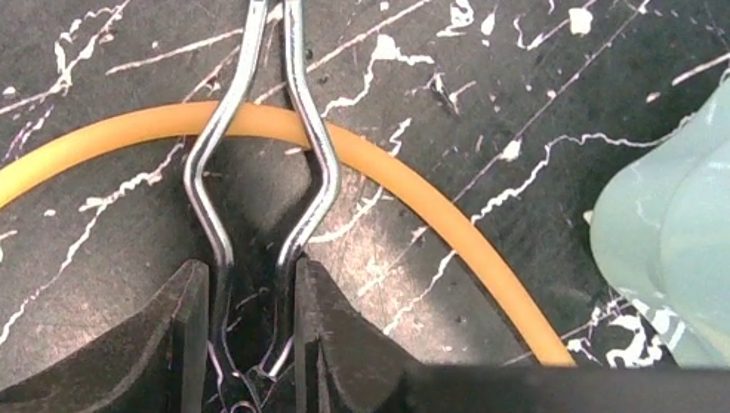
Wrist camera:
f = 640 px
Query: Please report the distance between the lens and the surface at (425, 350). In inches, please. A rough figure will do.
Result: 6 in
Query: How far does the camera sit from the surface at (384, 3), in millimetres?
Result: 155 mm
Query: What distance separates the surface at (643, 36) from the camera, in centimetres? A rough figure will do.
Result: 17 cm
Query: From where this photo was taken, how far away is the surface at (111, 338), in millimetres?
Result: 92 mm
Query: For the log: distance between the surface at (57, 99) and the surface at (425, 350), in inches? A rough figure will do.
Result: 4 in
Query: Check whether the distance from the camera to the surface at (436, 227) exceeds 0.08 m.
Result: yes
